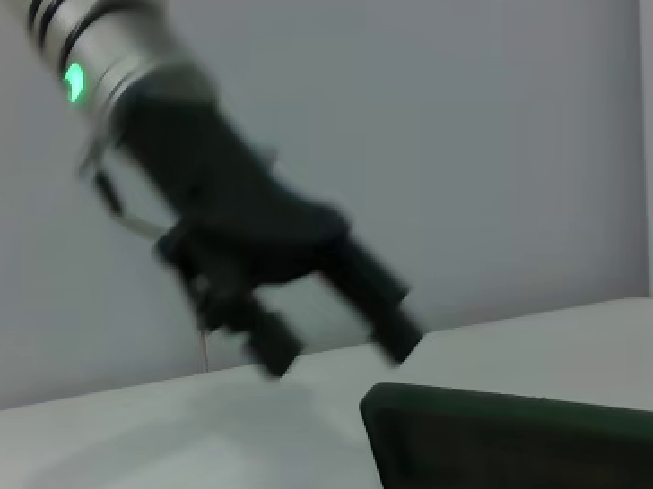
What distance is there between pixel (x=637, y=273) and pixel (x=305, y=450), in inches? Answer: approximately 15.9 inches
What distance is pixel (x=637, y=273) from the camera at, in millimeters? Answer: approximately 955 millimeters
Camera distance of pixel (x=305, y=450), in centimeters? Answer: approximately 68.4 centimeters
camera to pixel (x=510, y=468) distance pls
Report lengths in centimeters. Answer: approximately 53.2 centimeters
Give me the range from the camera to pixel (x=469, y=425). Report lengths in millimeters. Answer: approximately 536 millimeters
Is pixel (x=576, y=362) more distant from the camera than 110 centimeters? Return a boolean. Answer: false
